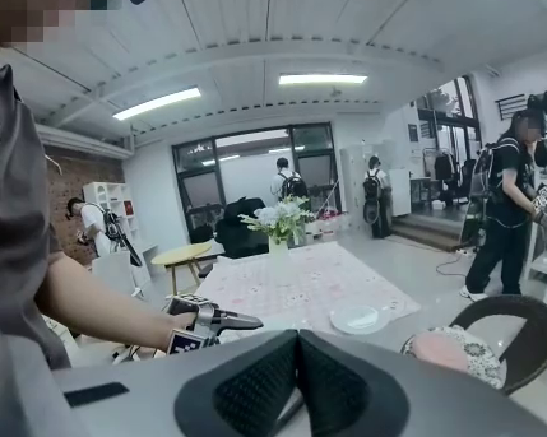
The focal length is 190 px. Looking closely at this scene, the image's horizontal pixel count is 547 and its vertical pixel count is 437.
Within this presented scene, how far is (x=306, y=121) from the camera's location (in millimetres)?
3999

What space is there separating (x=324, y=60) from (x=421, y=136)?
11.752ft

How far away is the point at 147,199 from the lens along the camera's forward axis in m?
3.888

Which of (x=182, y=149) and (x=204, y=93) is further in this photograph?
(x=182, y=149)

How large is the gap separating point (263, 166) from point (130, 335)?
164.57 inches

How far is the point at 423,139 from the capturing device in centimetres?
409.6

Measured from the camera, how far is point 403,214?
142.66 inches

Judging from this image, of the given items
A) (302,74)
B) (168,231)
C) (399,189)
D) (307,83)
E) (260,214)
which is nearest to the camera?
(260,214)

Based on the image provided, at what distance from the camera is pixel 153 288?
9.366ft

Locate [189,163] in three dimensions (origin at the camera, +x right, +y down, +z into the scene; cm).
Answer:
(-187.4, -122.7, 413.9)

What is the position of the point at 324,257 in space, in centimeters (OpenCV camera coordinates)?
(24.5, 19.1, 89.2)

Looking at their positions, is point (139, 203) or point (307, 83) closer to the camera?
point (307, 83)

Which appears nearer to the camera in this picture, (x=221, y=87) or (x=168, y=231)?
(x=221, y=87)

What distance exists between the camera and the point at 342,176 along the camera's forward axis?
402.7 centimetres

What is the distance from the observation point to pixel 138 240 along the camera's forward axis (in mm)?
3578

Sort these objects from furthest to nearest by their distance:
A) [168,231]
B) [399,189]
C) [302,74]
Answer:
1. [168,231]
2. [399,189]
3. [302,74]

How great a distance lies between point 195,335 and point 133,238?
4203mm

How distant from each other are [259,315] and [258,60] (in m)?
2.951

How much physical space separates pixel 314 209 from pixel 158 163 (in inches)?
140.65

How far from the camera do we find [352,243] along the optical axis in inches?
130.98

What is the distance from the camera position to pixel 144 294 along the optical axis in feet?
8.773

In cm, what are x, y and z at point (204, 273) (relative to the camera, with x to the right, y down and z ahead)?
(-40.4, 31.1, 107.1)

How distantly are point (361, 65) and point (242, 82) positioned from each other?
1831 millimetres
